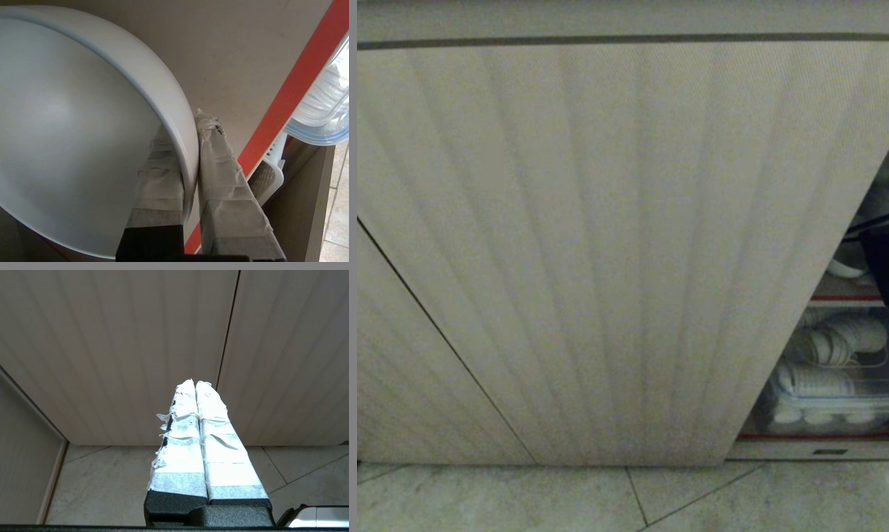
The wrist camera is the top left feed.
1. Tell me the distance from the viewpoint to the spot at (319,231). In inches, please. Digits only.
12.5
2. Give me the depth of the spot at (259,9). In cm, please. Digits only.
10.5
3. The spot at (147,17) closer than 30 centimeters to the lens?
yes
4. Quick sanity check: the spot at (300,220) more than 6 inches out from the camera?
yes
